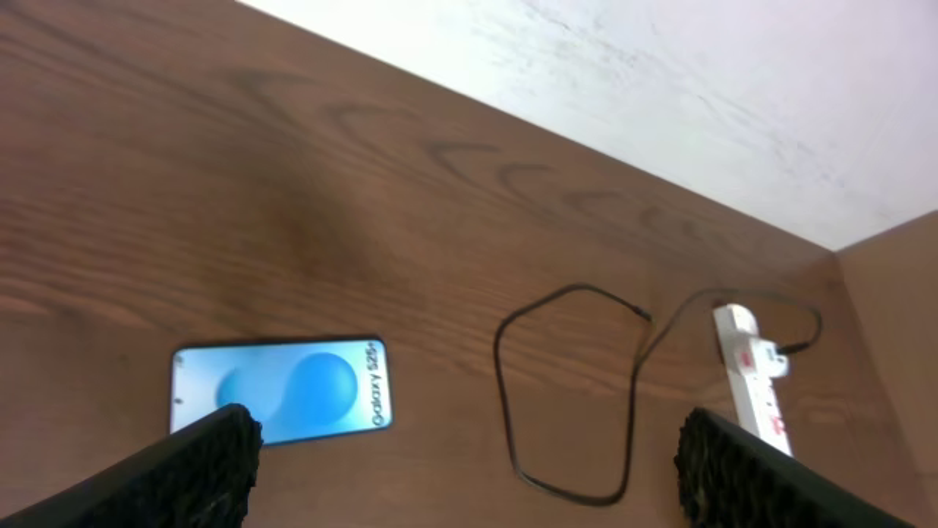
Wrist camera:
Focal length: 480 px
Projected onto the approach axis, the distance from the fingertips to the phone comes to 220mm.
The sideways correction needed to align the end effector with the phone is 126mm left.
